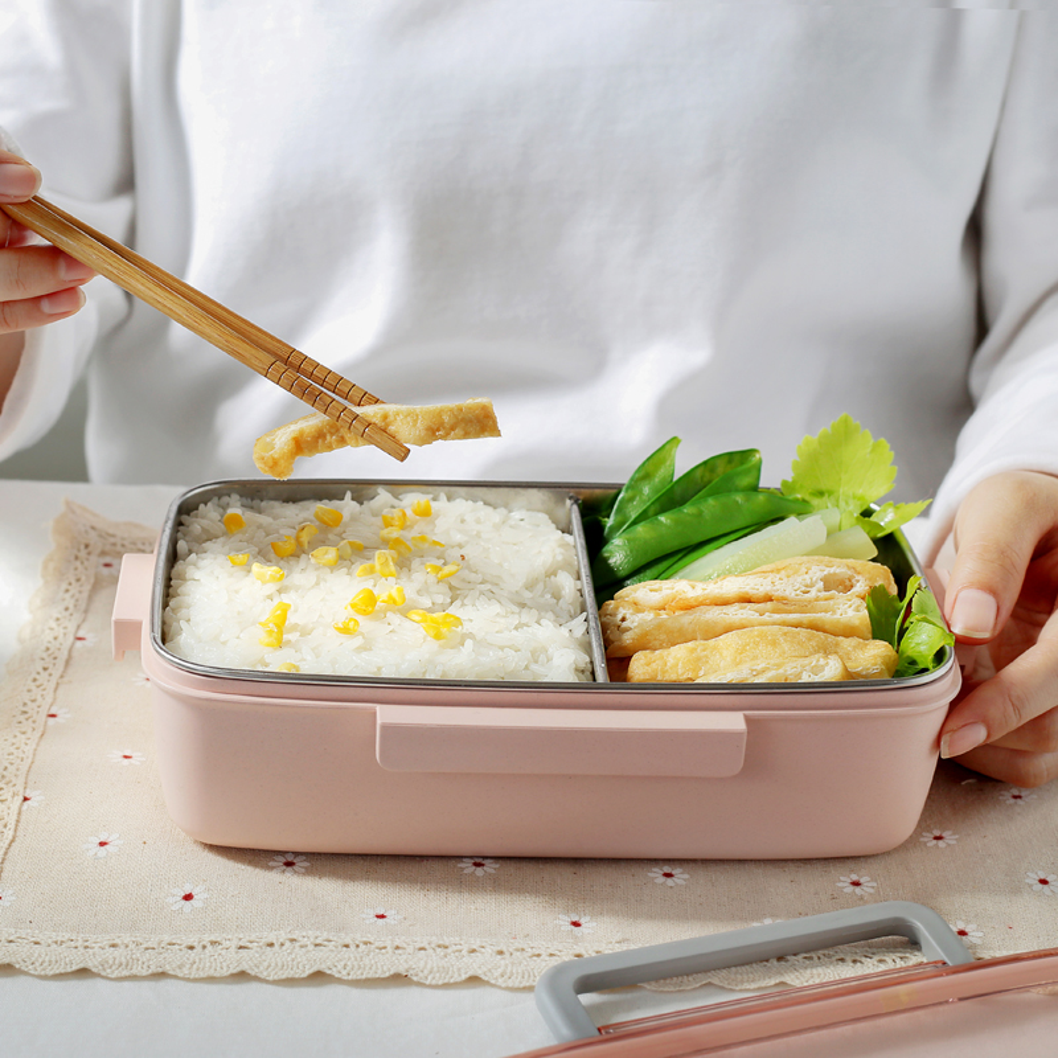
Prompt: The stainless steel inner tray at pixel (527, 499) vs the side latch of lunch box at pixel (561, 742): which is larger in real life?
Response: the stainless steel inner tray

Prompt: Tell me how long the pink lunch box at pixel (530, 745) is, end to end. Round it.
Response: 19 centimetres

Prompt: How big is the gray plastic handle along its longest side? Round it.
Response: 10 centimetres

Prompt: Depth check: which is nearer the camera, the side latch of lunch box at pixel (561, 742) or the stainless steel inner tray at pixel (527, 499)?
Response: the side latch of lunch box

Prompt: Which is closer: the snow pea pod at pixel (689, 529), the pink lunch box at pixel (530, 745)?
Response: the pink lunch box

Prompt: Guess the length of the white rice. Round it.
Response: 11 centimetres

